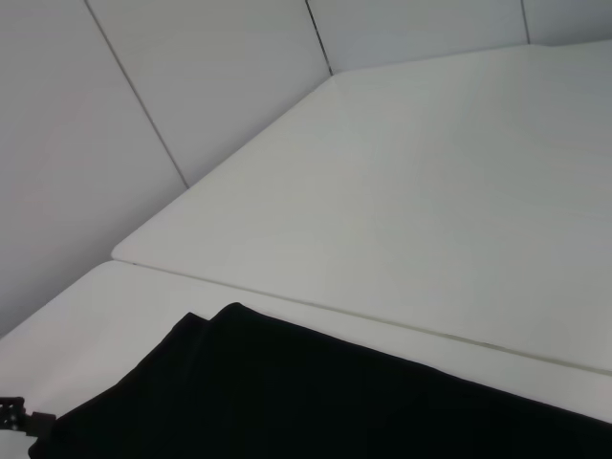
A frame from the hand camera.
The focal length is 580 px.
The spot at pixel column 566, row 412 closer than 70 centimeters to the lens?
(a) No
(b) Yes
(b) Yes
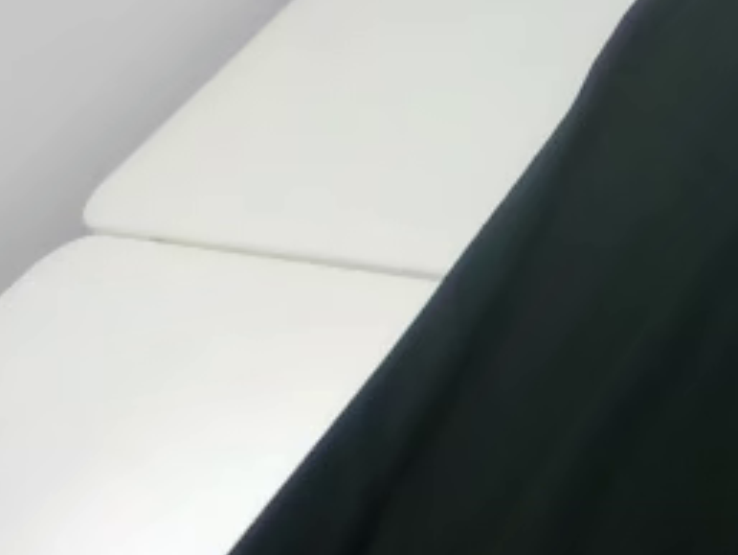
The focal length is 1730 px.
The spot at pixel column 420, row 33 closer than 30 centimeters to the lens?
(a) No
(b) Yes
(a) No
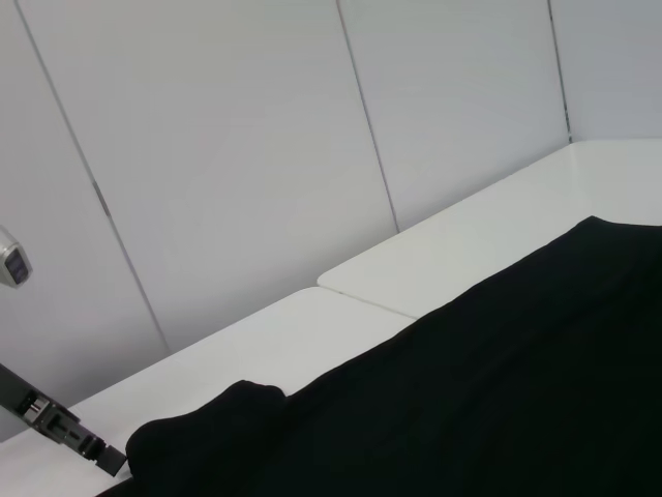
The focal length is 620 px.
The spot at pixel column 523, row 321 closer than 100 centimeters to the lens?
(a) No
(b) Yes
(b) Yes
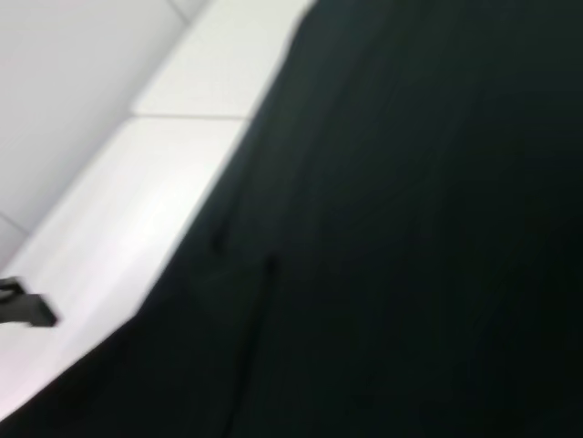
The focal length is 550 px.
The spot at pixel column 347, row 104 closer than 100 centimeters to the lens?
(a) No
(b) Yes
(b) Yes
